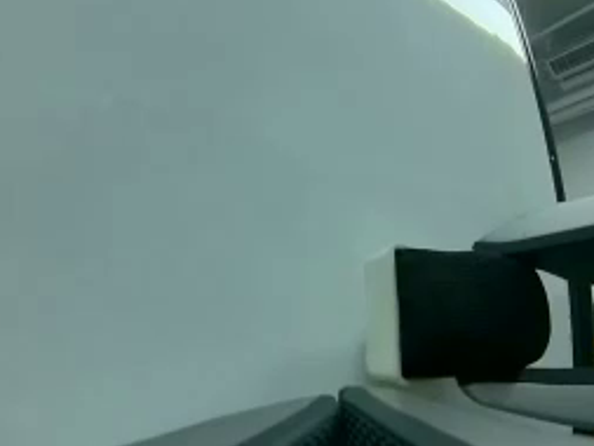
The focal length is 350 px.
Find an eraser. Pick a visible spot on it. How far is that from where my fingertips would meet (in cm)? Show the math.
Where the fingertips would meet: pixel (363, 381), depth ~ 11.0 cm
Eraser: pixel (470, 318), depth ~ 14.2 cm
Ahead = object depth - fingertip depth = 14.2 - 11.0 = 3.2 cm
Right of the fingertips ~ 4.8 cm
Down from the fingertips ~ -1.1 cm
Total distance = sqrt(ahead**2 + right**2 + down**2) = sqrt(3.2**2 + 4.8**2 + (-1.1)**2) = 5.9 cm
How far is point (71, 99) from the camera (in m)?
0.107
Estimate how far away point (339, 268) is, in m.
0.158
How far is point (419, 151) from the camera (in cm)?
20.8
